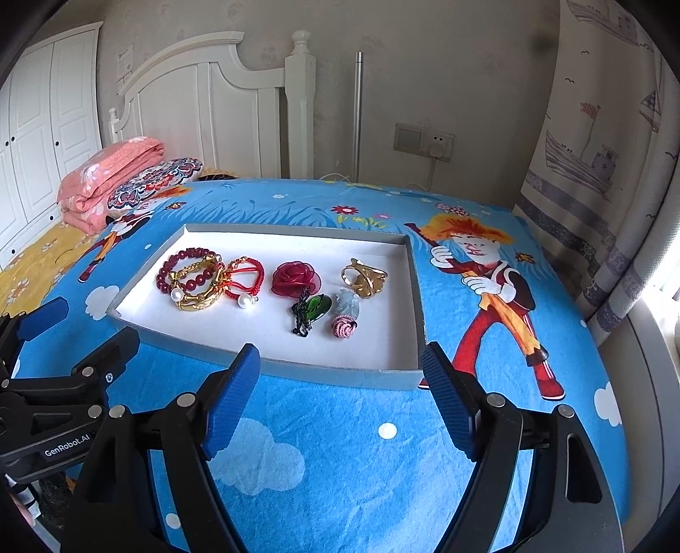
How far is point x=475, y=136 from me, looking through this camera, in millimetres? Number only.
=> 598
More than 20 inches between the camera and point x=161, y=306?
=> no
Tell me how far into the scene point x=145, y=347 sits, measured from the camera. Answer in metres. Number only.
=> 0.192
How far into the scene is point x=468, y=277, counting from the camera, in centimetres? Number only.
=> 28.4
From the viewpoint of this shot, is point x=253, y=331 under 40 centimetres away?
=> yes
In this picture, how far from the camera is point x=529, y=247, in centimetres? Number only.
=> 35.6
